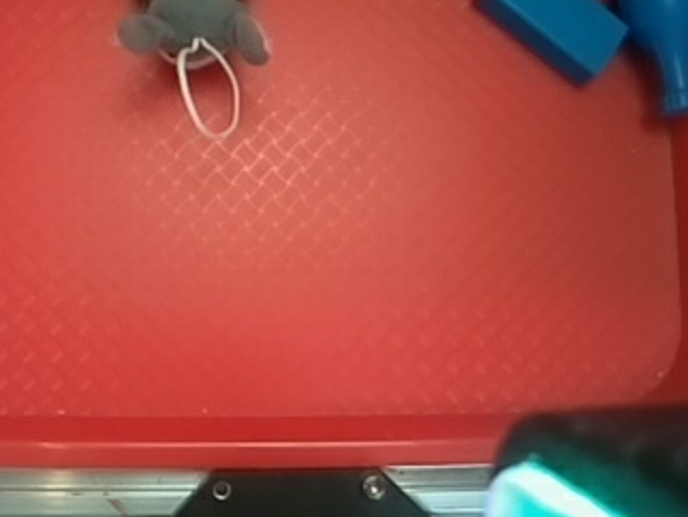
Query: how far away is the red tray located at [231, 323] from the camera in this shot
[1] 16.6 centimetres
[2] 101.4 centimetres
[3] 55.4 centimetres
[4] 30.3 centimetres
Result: 4
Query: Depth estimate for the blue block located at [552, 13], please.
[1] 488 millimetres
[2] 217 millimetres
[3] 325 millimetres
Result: 3
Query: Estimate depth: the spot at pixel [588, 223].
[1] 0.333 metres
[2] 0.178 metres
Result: 1
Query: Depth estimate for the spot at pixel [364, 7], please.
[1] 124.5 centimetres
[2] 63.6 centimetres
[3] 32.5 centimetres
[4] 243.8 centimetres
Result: 3
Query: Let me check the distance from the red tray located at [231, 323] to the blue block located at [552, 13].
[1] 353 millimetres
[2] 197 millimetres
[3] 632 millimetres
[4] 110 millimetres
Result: 2
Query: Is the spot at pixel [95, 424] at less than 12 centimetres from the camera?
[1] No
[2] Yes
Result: 1
